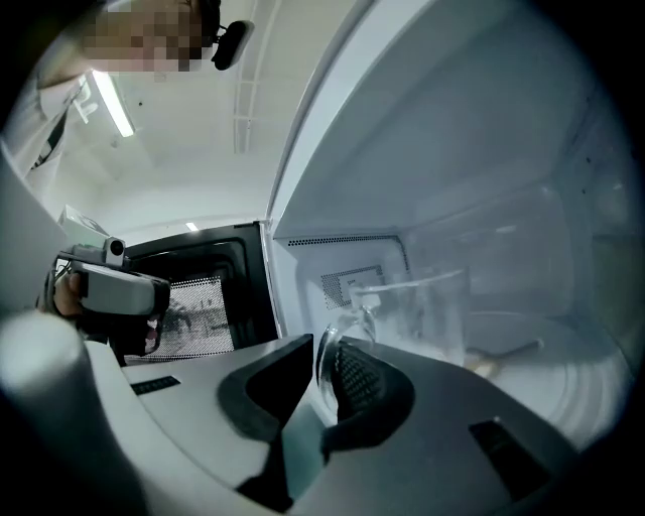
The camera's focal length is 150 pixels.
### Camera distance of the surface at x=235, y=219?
About 7.5 feet

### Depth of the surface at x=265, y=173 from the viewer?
About 8.2 feet

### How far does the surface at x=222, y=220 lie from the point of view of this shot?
About 7.2 feet

